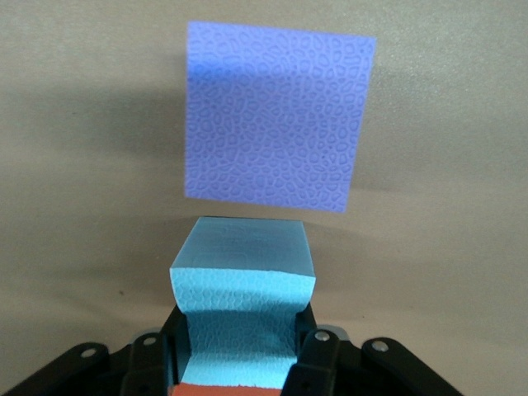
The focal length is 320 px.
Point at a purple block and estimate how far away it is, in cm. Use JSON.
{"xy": [275, 128], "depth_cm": 16.9}
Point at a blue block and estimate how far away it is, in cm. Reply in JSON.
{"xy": [242, 313], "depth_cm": 13.9}
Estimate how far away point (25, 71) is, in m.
0.167
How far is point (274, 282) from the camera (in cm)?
13.3
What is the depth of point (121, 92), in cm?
16.8
